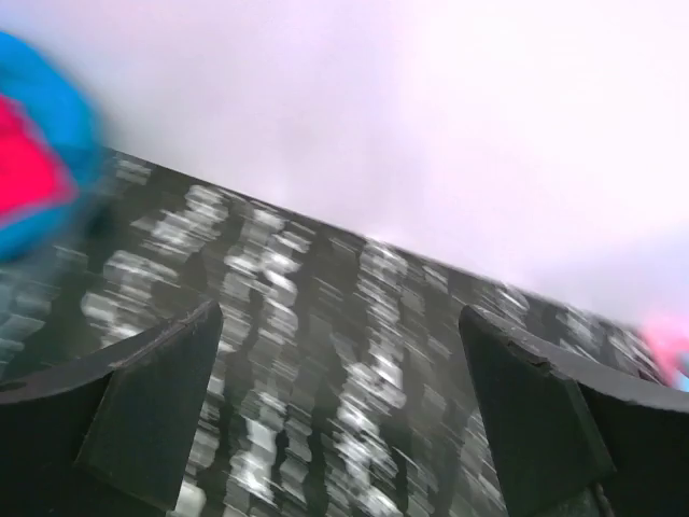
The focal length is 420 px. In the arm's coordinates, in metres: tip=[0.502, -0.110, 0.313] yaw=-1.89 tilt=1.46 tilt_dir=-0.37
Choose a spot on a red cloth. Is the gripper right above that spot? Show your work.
Red cloth: at (34, 180)
Where the gripper would land: (221, 449)
Gap right in the picture ≈ -0.211 m
Gap up in the picture ≈ 0.204 m
Picture right, in the arm's axes = (cos(yaw), sin(yaw)) = (cos(-1.89), sin(-1.89)) = (-0.314, -0.949)
Picture up, in the arm's axes = (-sin(yaw), cos(yaw)) = (0.949, -0.314)
Move = gap right × picture right + gap up × picture up = -0.211 × (-0.314, -0.949) + 0.204 × (0.949, -0.314) = (0.260, 0.136) m
Target = tip + move = (0.502, -0.110) + (0.260, 0.136) = (0.762, 0.026) m
Distance to move = √(0.260² + 0.136²) = 0.293 m
Lined up (within 0.02 m)? 0.293 ≥ 0.02, so no
